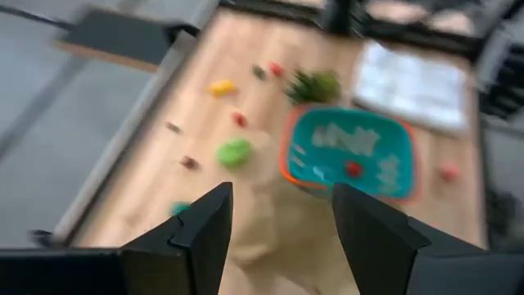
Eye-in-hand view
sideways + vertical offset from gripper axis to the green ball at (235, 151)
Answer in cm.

6.9 cm left and 13.1 cm down

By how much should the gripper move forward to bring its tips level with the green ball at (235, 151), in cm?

40.8 cm

